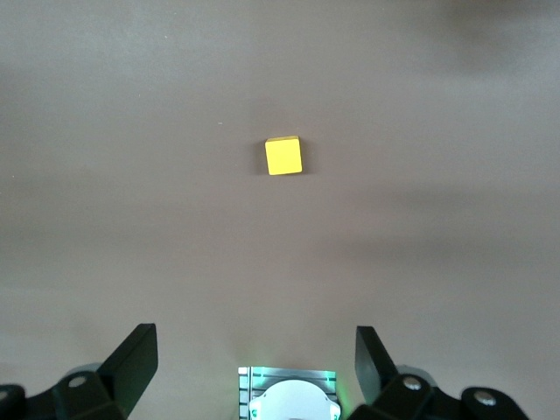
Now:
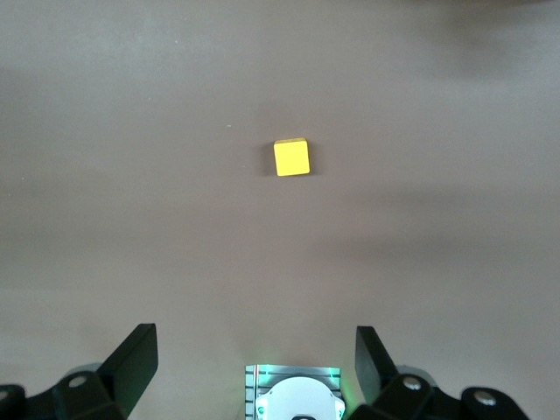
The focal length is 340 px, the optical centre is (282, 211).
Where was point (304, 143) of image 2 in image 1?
[296, 140]
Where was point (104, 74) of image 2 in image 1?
[93, 71]
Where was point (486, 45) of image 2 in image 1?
[487, 39]
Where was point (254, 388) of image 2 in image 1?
[248, 390]
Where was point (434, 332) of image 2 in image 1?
[433, 336]
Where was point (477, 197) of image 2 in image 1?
[477, 197]
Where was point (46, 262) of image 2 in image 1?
[38, 262]
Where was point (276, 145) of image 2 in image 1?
[267, 143]
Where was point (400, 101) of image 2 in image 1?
[397, 98]
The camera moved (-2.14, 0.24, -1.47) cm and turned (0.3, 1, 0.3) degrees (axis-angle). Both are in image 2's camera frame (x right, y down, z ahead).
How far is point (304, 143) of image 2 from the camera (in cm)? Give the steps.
In image 1: (296, 140)
Lens distortion: small
Without the rotation = (296, 140) rotated by (-0.3, -1, -0.3) degrees = (290, 142)
Shift in x = 290 - 304 = -14 px
Pixels from centre = 290 - 282 = 8 px
Depth = (focal length * move right - pixels from centre * move ahead) / shift = (340 * (-2.14) - 8 * (-1.47)) / (-14) = (-727.6 - (-11.76)) / (-14) = -715.84 / (-14) = 51.1 cm
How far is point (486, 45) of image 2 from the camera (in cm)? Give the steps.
In image 1: (487, 39)
Lens distortion: small
Without the rotation = (487, 39) rotated by (-0.3, -1, -0.3) degrees = (478, 42)
Shift in x = 478 - 486 = -8 px, too small to triangulate
Depth by eye: about 50.2 cm
